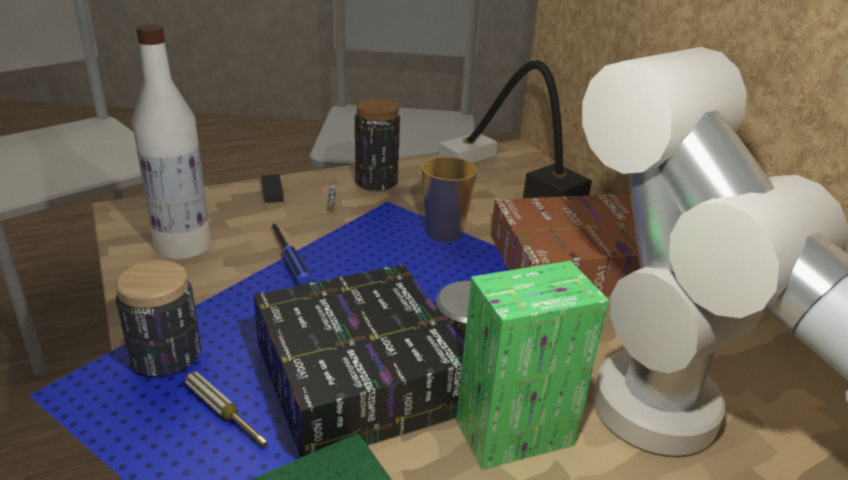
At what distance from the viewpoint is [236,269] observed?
90.7 centimetres

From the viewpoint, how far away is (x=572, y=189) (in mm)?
1066

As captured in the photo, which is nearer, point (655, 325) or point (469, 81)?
point (655, 325)

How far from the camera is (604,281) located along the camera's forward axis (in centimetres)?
88.2

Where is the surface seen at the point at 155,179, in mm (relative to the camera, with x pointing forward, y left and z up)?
(860, 342, 77)

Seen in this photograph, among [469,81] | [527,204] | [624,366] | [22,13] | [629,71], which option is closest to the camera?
[629,71]

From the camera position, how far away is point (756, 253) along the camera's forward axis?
0.519 m

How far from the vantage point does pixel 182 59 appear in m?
3.082

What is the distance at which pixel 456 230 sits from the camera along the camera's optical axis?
0.987 metres

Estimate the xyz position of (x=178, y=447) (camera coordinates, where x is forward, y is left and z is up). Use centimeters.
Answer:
(64.4, 23.4, -19.8)

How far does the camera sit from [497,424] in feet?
2.013

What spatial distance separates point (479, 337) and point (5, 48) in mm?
1613

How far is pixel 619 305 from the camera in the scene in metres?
0.648

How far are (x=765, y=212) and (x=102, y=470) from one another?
55.27 inches

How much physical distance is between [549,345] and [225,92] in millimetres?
2879

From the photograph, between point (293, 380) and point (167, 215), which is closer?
point (293, 380)

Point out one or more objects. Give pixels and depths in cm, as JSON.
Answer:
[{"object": "jar", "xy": [377, 144], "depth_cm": 107.4}]

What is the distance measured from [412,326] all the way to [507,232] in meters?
0.281
